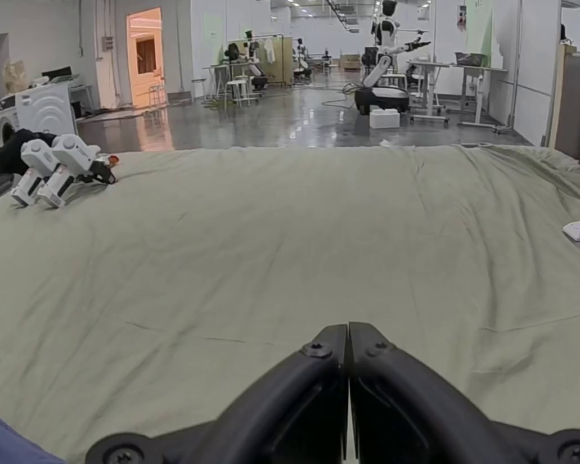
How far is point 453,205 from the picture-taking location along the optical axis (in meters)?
0.580

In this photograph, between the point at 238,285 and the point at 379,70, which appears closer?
the point at 238,285

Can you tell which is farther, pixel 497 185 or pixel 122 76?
pixel 122 76

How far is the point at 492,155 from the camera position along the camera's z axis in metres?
0.804

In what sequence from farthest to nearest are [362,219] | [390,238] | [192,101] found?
[192,101]
[362,219]
[390,238]

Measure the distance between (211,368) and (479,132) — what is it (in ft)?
11.812

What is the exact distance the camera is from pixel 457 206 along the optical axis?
573 mm

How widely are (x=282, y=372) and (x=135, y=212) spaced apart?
69.8 centimetres

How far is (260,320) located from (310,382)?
32.0cm

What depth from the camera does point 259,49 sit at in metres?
6.448

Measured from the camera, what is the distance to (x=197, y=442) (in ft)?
0.189

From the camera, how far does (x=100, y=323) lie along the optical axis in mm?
385

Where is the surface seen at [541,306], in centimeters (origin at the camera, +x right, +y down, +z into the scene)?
(31.1, 10.9, 31.6)

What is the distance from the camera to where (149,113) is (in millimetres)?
5629

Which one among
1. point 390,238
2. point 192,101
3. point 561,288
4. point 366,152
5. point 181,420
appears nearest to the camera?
point 181,420

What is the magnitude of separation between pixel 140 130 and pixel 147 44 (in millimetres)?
3487

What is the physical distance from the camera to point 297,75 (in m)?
6.565

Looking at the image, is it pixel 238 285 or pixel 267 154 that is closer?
pixel 238 285

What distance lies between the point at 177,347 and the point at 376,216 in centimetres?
40.1

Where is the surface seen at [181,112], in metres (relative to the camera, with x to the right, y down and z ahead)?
(-2.010, -2.046, 5.331)

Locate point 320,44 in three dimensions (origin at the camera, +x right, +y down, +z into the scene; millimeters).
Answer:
(538, -4152, 6267)

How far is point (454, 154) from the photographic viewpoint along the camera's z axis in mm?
848

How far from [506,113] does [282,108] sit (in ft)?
10.563
